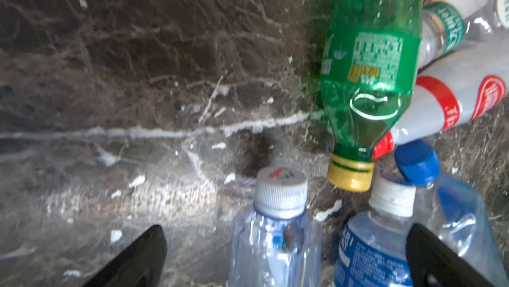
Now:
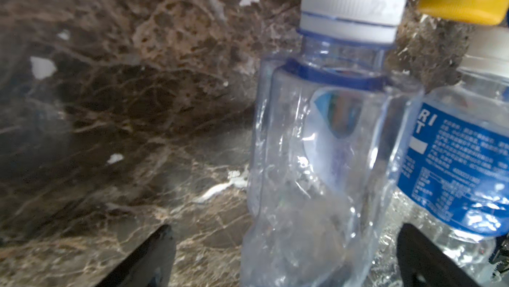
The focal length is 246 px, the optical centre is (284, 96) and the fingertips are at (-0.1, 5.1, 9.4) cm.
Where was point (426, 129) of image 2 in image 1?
[348, 248]
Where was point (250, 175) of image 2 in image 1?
out of view
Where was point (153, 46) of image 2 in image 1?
[174, 214]
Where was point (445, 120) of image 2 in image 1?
[357, 242]
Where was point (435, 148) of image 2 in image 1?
[354, 263]
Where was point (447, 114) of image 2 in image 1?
[358, 238]
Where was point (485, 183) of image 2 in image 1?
out of view
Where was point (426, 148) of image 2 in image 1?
[349, 263]
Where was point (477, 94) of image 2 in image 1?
[378, 223]
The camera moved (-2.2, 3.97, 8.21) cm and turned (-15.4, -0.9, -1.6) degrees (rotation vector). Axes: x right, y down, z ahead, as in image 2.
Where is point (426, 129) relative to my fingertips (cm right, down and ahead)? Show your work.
Same point in image 1: (348, 248)
Lens distortion: small
With the camera's turn undone = (348, 248) rotated by (15.4, 0.9, 1.6) degrees = (342, 170)
Parallax in x = 342 - 426 = -84 px
Pixels from centre = 342 - 284 = 58 px
Depth = (focal length · move right - pixels from centre · move ahead) / parallax = (246 · (-2.2) - 58 · 8.21) / (-84) = (-541.2 - 476.18) / (-84) = -1017.38 / (-84) = 12.1 cm
Right of the camera = (x - centre x) · depth / focal length = (426 - 284) · 12.1 / 246 = 7.0 cm
Down from the camera = (y - centre y) · depth / focal length = (129 - 96) · 12.1 / 246 = 1.6 cm
Offset = (right, down, depth) - fingertips = (7.0, 1.6, 12.1) - (-0.1, 5.1, 9.4) = (7.1, -3.5, 2.7) cm
Between the fingers? no
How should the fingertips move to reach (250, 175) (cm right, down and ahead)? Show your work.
Same point in image 1: out of view, so can't triangulate
Estimated depth ≈ 10.0 cm
Right of the camera ≈ -1.4 cm
Down from the camera ≈ 3.0 cm
Offset = (right, down, depth) - fingertips = (-1.4, 3.0, 10.0) - (-0.1, 5.1, 9.4) = (-1.3, -2.1, 0.6) cm
Between the fingers? maybe
